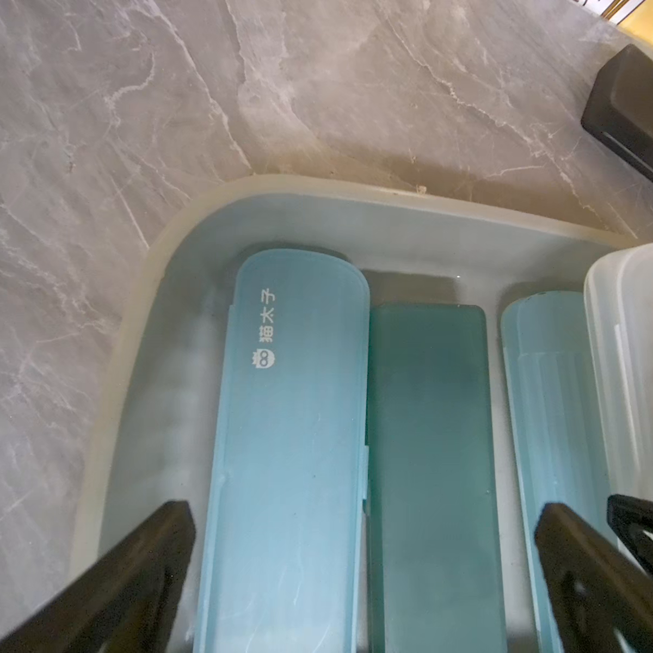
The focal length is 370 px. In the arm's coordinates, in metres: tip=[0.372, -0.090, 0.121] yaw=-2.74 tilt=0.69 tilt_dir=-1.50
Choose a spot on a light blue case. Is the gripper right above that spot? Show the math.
Light blue case: pixel (290, 423)
Where the gripper would land: (310, 459)
Error right in the picture: about -0.010 m
Error up in the picture: about 0.016 m
Picture right, in the arm's axes = (cos(yaw), sin(yaw)) = (cos(-2.74), sin(-2.74)) = (-0.920, -0.391)
Picture up, in the arm's axes = (-sin(yaw), cos(yaw)) = (0.391, -0.920)
Move = error right * picture right + error up * picture up = -0.010 * (-0.920, -0.391) + 0.016 * (0.391, -0.920) = (0.015, -0.011) m
Target = tip + move = (0.372, -0.090) + (0.015, -0.011) = (0.387, -0.101) m
Length of the move = sqrt(0.015^2 + (-0.011)^2) = 0.019 m
Lined up (within 0.02 m)? 0.019 < 0.02, so yes
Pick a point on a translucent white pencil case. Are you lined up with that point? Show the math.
Translucent white pencil case: pixel (652, 350)
Where the gripper would land: (310, 459)
Error right in the picture: about 0.159 m
Error up in the picture: about 0.049 m
Picture right, in the arm's axes = (cos(yaw), sin(yaw)) = (cos(-2.74), sin(-2.74)) = (-0.920, -0.391)
Picture up, in the arm's axes = (-sin(yaw), cos(yaw)) = (0.391, -0.920)
Move = error right * picture right + error up * picture up = 0.159 * (-0.920, -0.391) + 0.049 * (0.391, -0.920) = (-0.127, -0.107) m
Target = tip + move = (0.372, -0.090) + (-0.127, -0.107) = (0.245, -0.197) m
Length of the move = sqrt((-0.127)^2 + (-0.107)^2) = 0.166 m
Lined up (within 0.02 m)? 0.166 >= 0.02, so no
